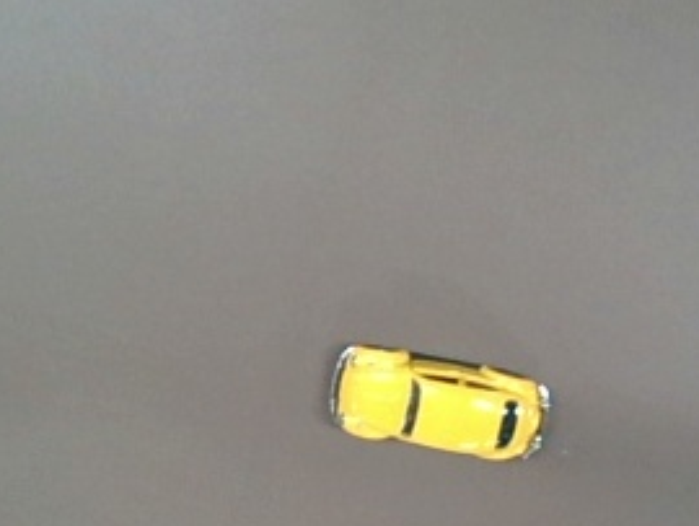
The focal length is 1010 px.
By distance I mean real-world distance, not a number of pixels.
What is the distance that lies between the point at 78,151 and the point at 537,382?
0.266m

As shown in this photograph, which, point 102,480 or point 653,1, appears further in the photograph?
point 102,480

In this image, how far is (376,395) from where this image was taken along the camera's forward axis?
0.506 metres

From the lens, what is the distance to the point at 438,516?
0.540m

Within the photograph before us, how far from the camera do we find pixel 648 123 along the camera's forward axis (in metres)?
0.514

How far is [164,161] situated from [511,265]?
18.6 cm

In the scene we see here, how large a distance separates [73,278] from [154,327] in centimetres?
4.8

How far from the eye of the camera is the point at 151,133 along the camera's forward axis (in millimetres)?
523

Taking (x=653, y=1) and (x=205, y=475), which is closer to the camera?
(x=653, y=1)

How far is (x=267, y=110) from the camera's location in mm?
521

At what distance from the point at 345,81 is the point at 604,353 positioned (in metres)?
0.195

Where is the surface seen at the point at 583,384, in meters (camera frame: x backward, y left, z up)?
(-0.530, -0.126, -0.066)

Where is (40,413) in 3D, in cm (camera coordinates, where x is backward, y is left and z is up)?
(-54.1, 16.5, -8.1)

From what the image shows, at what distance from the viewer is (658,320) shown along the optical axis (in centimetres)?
52.4

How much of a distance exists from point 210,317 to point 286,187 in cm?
7.9

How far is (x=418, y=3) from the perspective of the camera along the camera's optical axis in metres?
0.512

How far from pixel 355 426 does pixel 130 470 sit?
0.127 metres

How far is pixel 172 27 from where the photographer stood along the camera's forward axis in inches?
20.39

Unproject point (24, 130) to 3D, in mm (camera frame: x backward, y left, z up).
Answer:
(-526, 163, 65)

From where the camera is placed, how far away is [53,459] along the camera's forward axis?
1.782 feet
